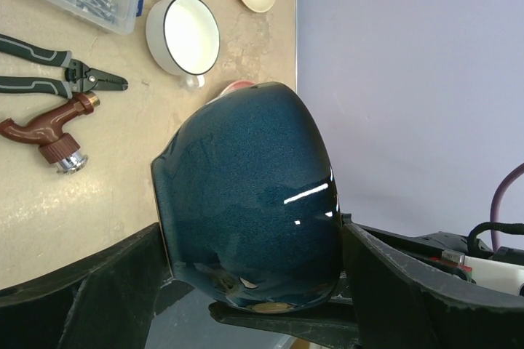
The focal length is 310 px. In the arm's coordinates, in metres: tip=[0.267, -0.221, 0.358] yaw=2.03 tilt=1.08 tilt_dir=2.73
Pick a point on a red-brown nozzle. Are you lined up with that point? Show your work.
Red-brown nozzle: at (43, 134)
Where the gripper would land if lowered straight down: (1, 154)
Gap right in the image ≈ 0.033 m
Gap up in the image ≈ 0.020 m
Image right, in the arm's axes = (cos(yaw), sin(yaw)) = (cos(2.03), sin(2.03)) = (-0.443, 0.896)
Image up, in the arm's axes = (-sin(yaw), cos(yaw)) = (-0.896, -0.443)
Move = gap right × image right + gap up × image up = 0.033 × (-0.443, 0.896) + 0.020 × (-0.896, -0.443) = (-0.033, 0.021) m
Goal = tip + move = (0.267, -0.221) + (-0.033, 0.021) = (0.234, -0.200) m
Length of the move = √((-0.033)² + 0.021²) = 0.039 m
Lined up (within 0.02 m)? 0.039 ≥ 0.02, so no
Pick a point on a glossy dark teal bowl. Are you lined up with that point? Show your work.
Glossy dark teal bowl: at (244, 185)
Where the gripper would land if lowered straight down: (1, 154)
Gap right in the image ≈ -0.023 m, ignoring height (the point only appears right of the landing spot because of the viewpoint)
Gap up in the image ≈ 0.027 m, ignoring height (the point only appears below the landing spot because of the viewpoint)
Image right, in the arm's axes = (cos(yaw), sin(yaw)) = (cos(2.03), sin(2.03)) = (-0.443, 0.896)
Image up, in the arm's axes = (-sin(yaw), cos(yaw)) = (-0.896, -0.443)
Move = gap right × image right + gap up × image up = -0.023 × (-0.443, 0.896) + 0.027 × (-0.896, -0.443) = (-0.014, -0.033) m
Goal = tip + move = (0.267, -0.221) + (-0.014, -0.033) = (0.253, -0.254) m
Length of the move = √((-0.014)² + (-0.033)²) = 0.036 m
Lined up (within 0.02 m)? 0.036 ≥ 0.02, so no
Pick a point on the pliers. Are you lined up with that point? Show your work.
Pliers: at (86, 79)
Where the gripper would land if lowered straight down: (1, 154)
Gap right in the image ≈ 0.092 m
Gap up in the image ≈ 0.083 m
Image right, in the arm's axes = (cos(yaw), sin(yaw)) = (cos(2.03), sin(2.03)) = (-0.443, 0.896)
Image up, in the arm's axes = (-sin(yaw), cos(yaw)) = (-0.896, -0.443)
Move = gap right × image right + gap up × image up = 0.092 × (-0.443, 0.896) + 0.083 × (-0.896, -0.443) = (-0.115, 0.046) m
Goal = tip + move = (0.267, -0.221) + (-0.115, 0.046) = (0.152, -0.175) m
Length of the move = √((-0.115)² + 0.046²) = 0.124 m
Lined up (within 0.02 m)? 0.124 ≥ 0.02, so no
